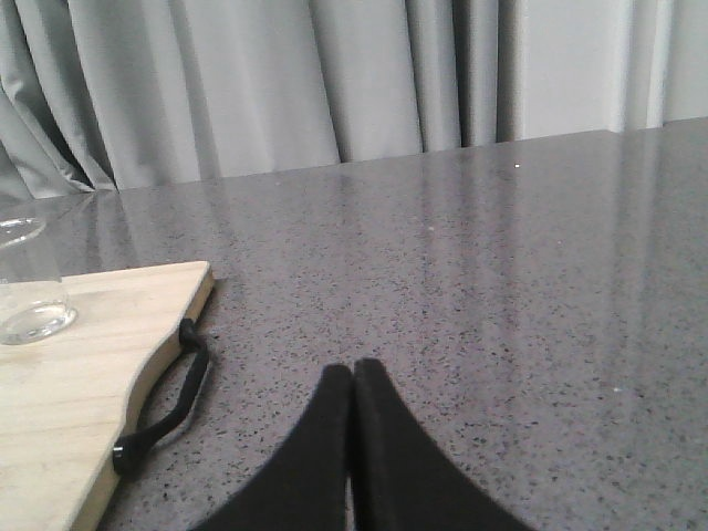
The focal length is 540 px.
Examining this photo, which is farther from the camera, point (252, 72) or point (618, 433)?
point (252, 72)

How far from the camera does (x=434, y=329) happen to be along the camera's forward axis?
0.310 metres

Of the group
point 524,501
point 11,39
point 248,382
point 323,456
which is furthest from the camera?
point 11,39

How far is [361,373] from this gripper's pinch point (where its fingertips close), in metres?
0.014

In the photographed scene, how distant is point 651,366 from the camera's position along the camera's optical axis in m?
0.258

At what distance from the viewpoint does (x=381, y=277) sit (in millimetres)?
381

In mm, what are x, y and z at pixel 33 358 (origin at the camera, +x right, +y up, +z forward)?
(-175, -57, 295)

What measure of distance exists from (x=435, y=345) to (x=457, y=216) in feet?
0.676

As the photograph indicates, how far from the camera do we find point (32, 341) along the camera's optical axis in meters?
0.314

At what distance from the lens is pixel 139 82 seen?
67.8cm

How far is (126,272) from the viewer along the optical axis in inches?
15.50

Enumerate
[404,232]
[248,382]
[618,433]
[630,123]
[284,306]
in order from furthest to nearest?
[630,123] → [404,232] → [284,306] → [248,382] → [618,433]

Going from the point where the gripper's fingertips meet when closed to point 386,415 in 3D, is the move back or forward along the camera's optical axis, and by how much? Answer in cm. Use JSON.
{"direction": "back", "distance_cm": 2.8}

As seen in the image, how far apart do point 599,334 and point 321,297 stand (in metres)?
0.169

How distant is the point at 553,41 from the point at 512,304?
46.9 cm

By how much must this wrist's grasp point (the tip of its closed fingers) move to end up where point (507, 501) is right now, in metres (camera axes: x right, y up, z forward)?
(0.053, -0.057, 0.079)

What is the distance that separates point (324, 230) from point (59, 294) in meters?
0.220

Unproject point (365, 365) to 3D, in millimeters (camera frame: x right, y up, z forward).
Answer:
(2, -23, 110)

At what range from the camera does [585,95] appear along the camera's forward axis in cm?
69.1

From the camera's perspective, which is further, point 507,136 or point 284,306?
point 507,136

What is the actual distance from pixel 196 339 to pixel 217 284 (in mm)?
96

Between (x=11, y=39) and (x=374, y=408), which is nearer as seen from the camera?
(x=374, y=408)

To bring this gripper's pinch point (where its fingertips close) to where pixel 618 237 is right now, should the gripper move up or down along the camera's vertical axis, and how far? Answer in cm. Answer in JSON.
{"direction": "up", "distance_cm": 4.4}

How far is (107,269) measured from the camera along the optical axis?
1.481 ft

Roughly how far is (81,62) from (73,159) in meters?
0.122

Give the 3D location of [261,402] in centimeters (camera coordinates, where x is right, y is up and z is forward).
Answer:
(-4.7, -7.3, 26.7)

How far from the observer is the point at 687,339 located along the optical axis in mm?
275
